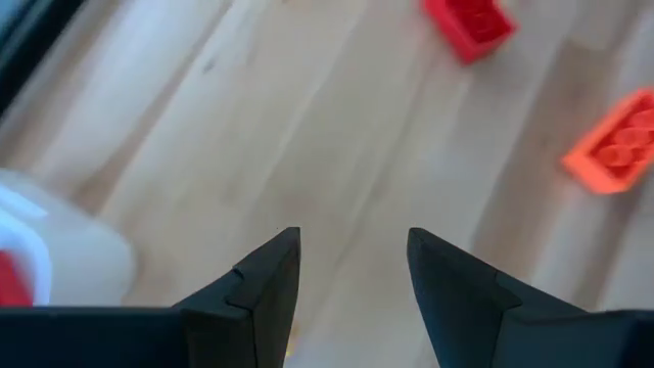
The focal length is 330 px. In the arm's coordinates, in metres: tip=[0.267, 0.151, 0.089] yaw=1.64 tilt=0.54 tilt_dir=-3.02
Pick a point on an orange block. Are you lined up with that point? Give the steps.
Orange block: at (609, 157)
Spot straight below the gripper: (351, 247)
Error right in the image ~ 0.157 m
Error up in the image ~ 0.053 m
Image right, in the arm's axes = (cos(yaw), sin(yaw)) = (cos(1.64), sin(1.64)) = (-0.069, 0.998)
Image up, in the arm's axes = (-sin(yaw), cos(yaw)) = (-0.998, -0.069)
Move = error right * image right + error up * image up = 0.157 * (-0.069, 0.998) + 0.053 * (-0.998, -0.069) = (-0.064, 0.153) m
Target = tip + move = (0.267, 0.151) + (-0.064, 0.153) = (0.203, 0.304) m
Distance to move = sqrt((-0.064)**2 + 0.153**2) = 0.166 m
Lined up (within 0.02 m)? 0.166 >= 0.02, so no
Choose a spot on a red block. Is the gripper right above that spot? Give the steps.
Red block: at (475, 26)
Spot straight below the gripper: (351, 247)
Error right in the image ~ 0.082 m
Error up in the image ~ 0.141 m
Image right, in the arm's axes = (cos(yaw), sin(yaw)) = (cos(1.64), sin(1.64)) = (-0.069, 0.998)
Image up, in the arm's axes = (-sin(yaw), cos(yaw)) = (-0.998, -0.069)
Move = error right * image right + error up * image up = 0.082 * (-0.069, 0.998) + 0.141 * (-0.998, -0.069) = (-0.146, 0.072) m
Target = tip + move = (0.267, 0.151) + (-0.146, 0.072) = (0.121, 0.223) m
Distance to move = sqrt((-0.146)**2 + 0.072**2) = 0.163 m
Lined up (within 0.02 m)? 0.163 >= 0.02, so no
